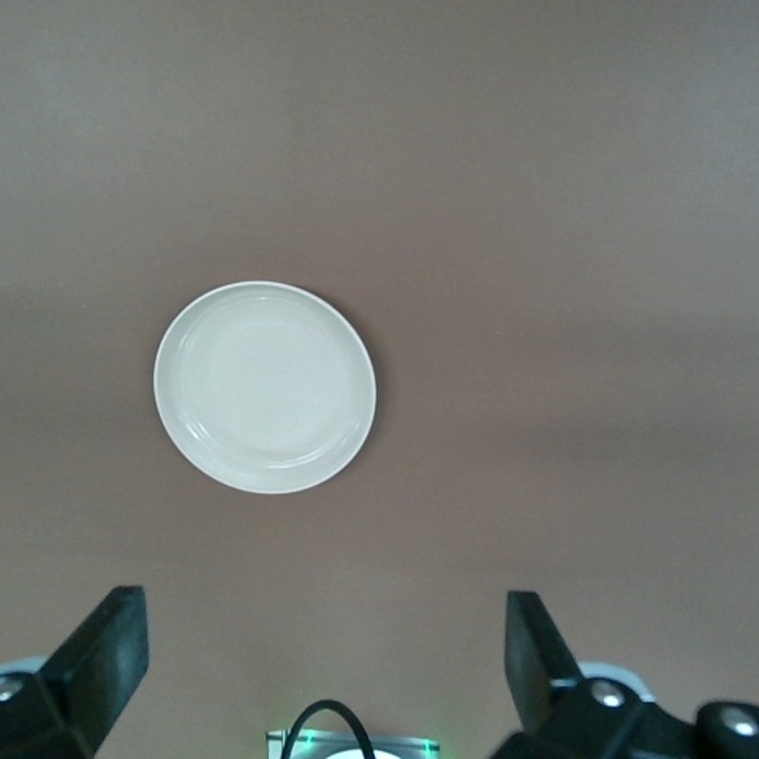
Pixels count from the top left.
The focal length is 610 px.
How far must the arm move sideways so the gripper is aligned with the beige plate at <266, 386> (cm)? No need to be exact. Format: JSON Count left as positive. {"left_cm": 8}
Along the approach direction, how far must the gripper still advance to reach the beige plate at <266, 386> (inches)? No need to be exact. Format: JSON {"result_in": 16}
